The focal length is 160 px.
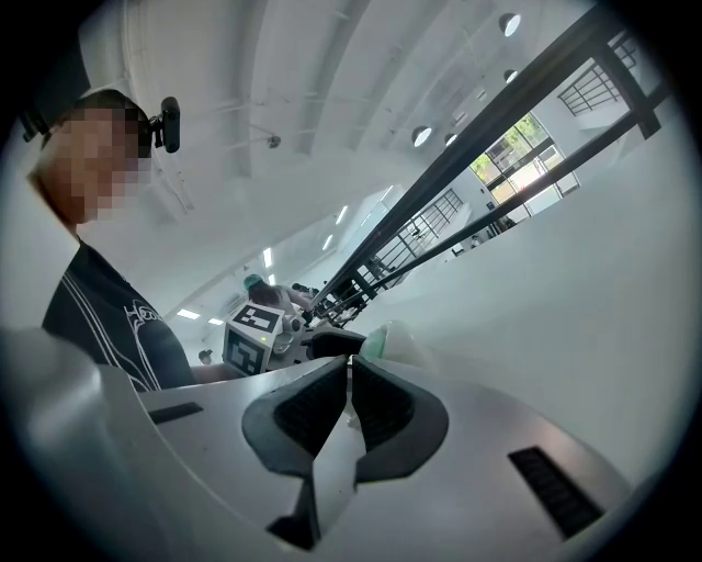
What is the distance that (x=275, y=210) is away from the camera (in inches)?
135.62

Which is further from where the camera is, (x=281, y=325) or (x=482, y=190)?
(x=482, y=190)

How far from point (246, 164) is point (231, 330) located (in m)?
4.138

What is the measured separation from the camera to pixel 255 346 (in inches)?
6.98

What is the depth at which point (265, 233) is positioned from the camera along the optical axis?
332.5cm

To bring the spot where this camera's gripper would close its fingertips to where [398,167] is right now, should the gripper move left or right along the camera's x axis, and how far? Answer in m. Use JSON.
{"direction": "right", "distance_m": 1.956}

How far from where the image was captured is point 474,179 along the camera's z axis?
6000 millimetres

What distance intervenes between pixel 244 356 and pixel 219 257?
11.949 feet

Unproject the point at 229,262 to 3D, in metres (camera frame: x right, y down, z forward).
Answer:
(-2.428, -0.337, 2.895)

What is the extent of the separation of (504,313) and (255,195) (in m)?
4.266

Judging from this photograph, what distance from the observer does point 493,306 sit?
22.1 cm

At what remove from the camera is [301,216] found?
376.9cm

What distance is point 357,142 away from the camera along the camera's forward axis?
449.5 cm

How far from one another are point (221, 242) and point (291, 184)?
2.129 m

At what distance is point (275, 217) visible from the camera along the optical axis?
3446mm

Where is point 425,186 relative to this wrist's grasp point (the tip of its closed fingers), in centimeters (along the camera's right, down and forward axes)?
(28.9, -40.8, 44.2)

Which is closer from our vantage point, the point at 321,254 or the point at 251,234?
the point at 251,234

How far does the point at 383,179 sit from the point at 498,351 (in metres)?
6.438

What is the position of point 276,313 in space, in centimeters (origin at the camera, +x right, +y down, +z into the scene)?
(-11.8, 5.4, 25.0)

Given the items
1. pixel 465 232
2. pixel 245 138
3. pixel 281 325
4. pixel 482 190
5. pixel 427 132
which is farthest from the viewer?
pixel 482 190

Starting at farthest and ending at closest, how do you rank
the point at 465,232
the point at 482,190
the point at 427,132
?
the point at 482,190 > the point at 427,132 > the point at 465,232

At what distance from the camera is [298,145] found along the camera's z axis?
3415mm

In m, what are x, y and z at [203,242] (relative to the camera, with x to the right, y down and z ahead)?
(-2.909, -0.745, 2.599)

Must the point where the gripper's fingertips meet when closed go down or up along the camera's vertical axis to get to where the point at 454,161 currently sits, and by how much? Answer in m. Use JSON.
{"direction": "up", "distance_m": 0.457}

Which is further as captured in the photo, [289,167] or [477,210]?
[477,210]

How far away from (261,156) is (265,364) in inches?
172.14

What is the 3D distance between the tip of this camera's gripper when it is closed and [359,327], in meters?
0.592
